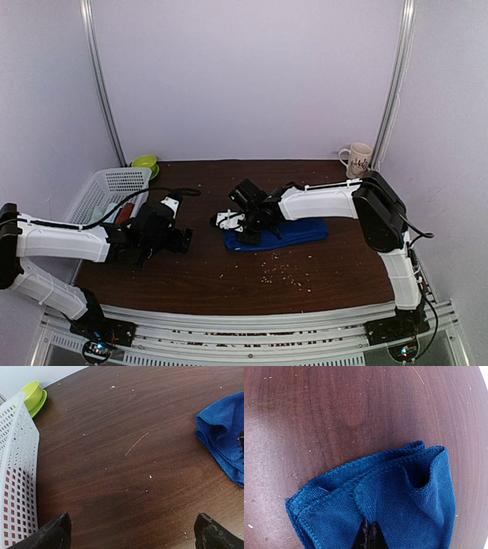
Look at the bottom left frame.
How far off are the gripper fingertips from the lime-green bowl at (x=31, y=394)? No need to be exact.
41 centimeters
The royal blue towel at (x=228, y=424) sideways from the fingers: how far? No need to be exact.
right by 14 centimeters
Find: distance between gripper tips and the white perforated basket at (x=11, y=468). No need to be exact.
19 centimeters
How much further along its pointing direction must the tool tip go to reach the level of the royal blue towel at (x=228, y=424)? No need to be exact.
13 centimeters
